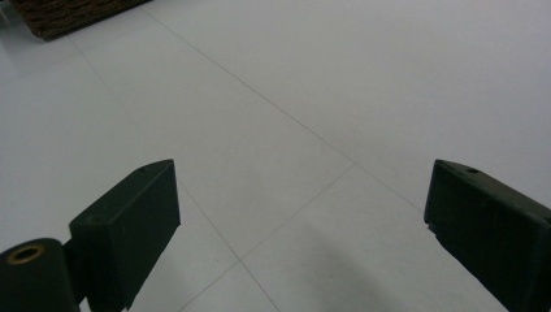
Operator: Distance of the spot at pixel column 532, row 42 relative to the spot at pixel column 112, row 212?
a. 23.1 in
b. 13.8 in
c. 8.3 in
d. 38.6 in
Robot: b.
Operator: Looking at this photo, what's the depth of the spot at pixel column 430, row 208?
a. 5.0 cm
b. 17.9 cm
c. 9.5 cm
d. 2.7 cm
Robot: c.
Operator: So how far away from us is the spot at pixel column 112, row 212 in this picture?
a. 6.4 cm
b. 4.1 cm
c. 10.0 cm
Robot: a.
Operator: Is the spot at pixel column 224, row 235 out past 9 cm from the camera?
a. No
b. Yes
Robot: b.
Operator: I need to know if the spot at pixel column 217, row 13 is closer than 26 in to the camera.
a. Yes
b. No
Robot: a.
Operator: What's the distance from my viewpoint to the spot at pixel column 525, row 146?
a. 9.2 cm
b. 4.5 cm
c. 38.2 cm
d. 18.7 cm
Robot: d.
